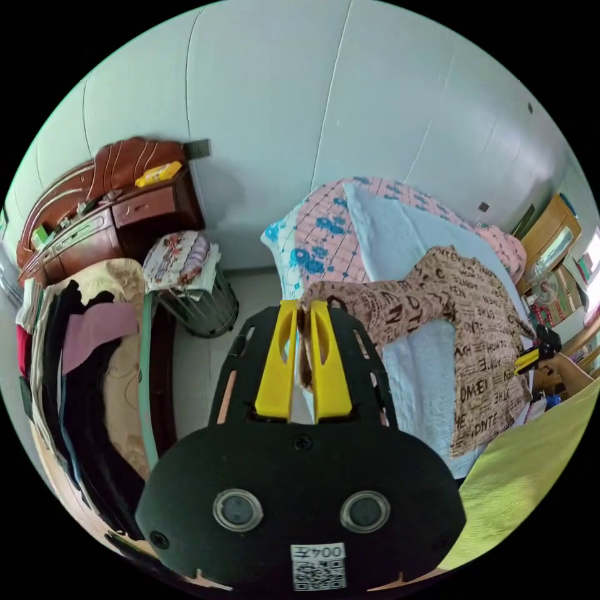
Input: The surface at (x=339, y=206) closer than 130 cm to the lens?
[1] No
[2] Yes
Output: [2]
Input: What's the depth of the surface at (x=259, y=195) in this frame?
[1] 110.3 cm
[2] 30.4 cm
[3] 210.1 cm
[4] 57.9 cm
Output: [1]
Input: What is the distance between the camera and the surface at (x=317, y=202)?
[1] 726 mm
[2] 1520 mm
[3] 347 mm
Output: [1]
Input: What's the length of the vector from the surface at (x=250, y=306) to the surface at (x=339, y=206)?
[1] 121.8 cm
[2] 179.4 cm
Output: [1]
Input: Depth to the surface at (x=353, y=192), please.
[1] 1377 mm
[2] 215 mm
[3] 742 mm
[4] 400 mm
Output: [3]
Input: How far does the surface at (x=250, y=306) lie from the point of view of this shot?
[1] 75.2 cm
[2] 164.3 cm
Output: [2]
